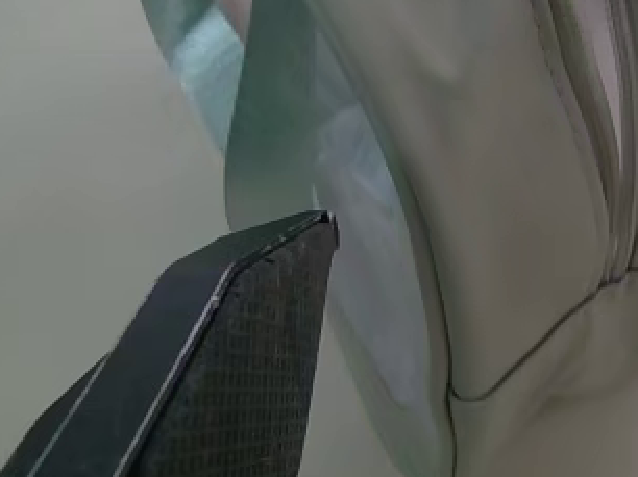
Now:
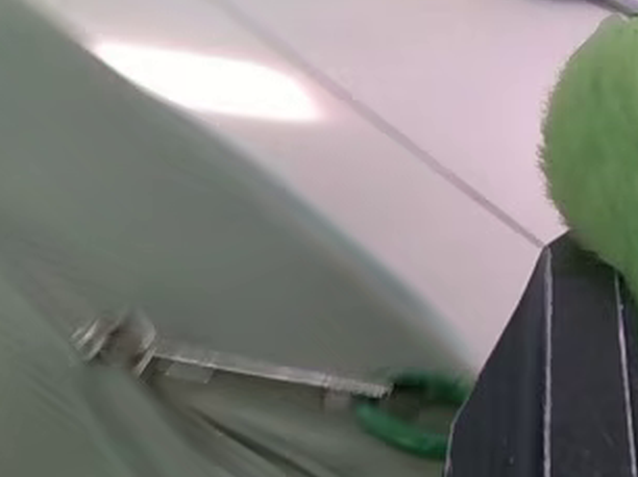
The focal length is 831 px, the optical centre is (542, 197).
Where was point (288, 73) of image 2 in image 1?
out of view
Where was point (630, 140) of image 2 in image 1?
out of view
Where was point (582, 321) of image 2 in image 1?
on the gripper
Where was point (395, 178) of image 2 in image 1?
out of view
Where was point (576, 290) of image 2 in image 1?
on the gripper
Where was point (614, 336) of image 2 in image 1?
on the gripper
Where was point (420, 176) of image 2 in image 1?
out of view
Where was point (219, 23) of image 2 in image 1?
out of view
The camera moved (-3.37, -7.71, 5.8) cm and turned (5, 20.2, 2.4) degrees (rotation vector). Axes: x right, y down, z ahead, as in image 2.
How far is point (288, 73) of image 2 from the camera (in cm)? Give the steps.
Match in image 1: out of view, so can't triangulate
Depth ~ 37.2 cm
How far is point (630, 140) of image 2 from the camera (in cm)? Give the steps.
Match in image 1: out of view, so can't triangulate
Depth ~ 8.0 cm
